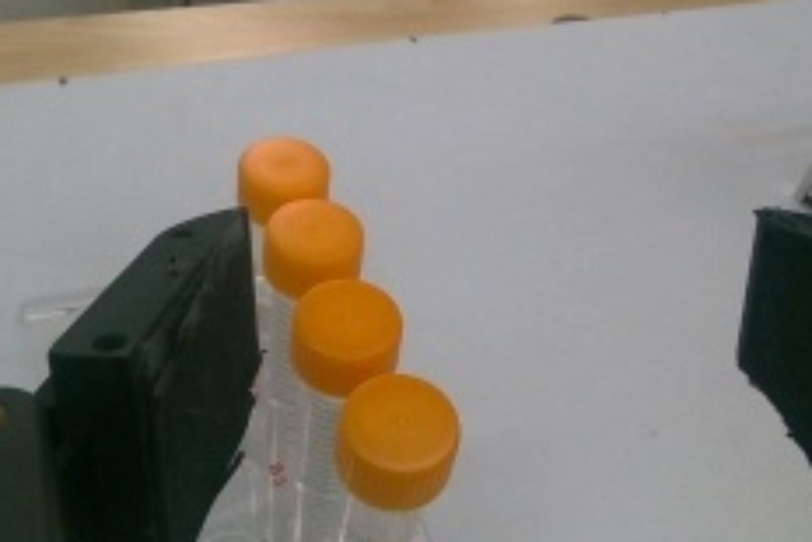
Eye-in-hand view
Give the depth of the orange cap located at (400, 421) relative to the camera. (Unit: mm)
=> By my estimate, the orange cap located at (400, 421) is 126 mm from the camera.
How wide does the hand have to open to take the orange cap located at (400, 421)? (Unit: mm)
=> The orange cap located at (400, 421) is approximately 19 mm in width.
